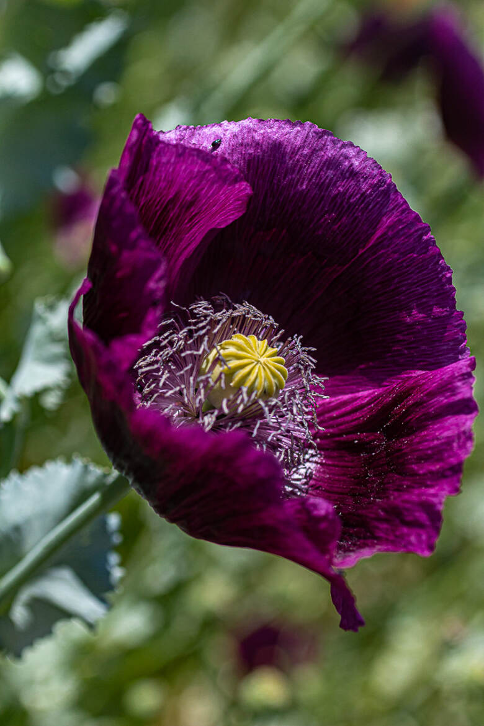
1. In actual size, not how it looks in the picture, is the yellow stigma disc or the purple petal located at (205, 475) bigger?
the purple petal
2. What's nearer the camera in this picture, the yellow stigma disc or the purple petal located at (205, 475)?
the purple petal
